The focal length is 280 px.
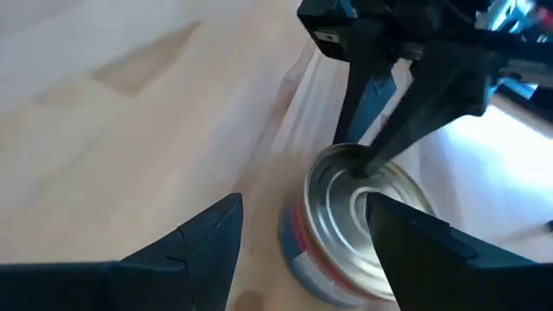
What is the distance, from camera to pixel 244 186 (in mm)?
175

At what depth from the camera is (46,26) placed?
0.19 metres

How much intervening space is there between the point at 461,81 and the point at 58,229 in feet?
0.68

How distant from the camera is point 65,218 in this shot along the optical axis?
12.8cm

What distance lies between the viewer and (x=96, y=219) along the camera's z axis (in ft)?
0.44

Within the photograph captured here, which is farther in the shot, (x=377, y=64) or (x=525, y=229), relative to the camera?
(x=525, y=229)

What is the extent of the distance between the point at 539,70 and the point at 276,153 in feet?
0.48

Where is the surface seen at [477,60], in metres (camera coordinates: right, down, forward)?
(0.095, -0.047, 0.135)

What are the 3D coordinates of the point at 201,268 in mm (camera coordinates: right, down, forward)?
(-19, 26, 66)

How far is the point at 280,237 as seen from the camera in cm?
16.4

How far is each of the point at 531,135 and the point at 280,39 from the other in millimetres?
392

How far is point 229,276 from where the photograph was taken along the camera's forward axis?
8.9 centimetres

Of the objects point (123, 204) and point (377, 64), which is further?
point (377, 64)

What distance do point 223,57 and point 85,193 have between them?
15.3 centimetres

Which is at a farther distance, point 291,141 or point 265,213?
point 291,141

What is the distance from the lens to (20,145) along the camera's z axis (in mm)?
139

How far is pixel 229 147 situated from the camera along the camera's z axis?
0.19 m

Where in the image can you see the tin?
(363,219)
